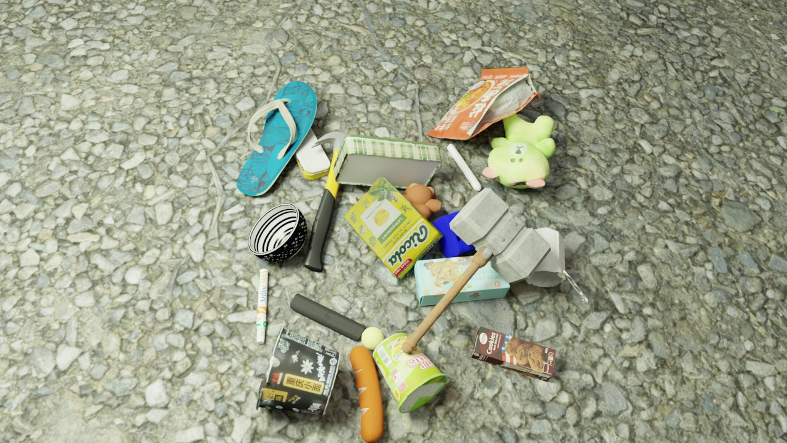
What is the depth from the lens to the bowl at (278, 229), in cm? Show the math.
Opposite edges: (249, 234), (307, 234)
Physical size parallel to the image plane ≈ 11.3 cm
Size in pixels = 307 - 249 = 58 px
Focal length ≈ 560 px
Distance from the camera = focal length · physical size / size in pixels = 560 · 11.3 / 58 = 109.1 cm
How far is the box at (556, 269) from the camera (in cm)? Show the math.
Opposite edges: (535, 229), (587, 302)
Physical size parallel to the image plane ≈ 17.1 cm
Size in pixels = √((587 - 535)² + (302 - 229)²) = 90 px
Distance from the camera = focal length · physical size / size in pixels = 560 · 17.1 / 90 = 106.4 cm
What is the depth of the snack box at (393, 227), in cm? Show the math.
Opposite edges: (361, 197), (420, 258)
Physical size parallel to the image plane ≈ 16.8 cm
Size in pixels = √((420 - 361)² + (258 - 197)²) = 85 px
Distance from the camera = focal length · physical size / size in pixels = 560 · 16.8 / 85 = 110.7 cm
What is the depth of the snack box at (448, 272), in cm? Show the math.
Opposite edges: (416, 295), (510, 285)
Physical size parallel to the image plane ≈ 18.0 cm
Size in pixels = √((510 - 416)² + (295 - 285)²) = 95 px
Distance from the camera = focal length · physical size / size in pixels = 560 · 18.0 / 95 = 106.1 cm
